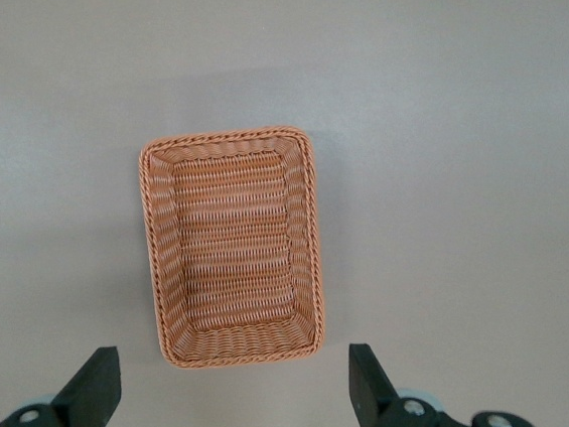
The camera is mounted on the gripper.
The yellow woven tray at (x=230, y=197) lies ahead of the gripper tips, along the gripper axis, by forty-five centimetres.
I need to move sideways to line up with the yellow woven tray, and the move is three centimetres to the left.
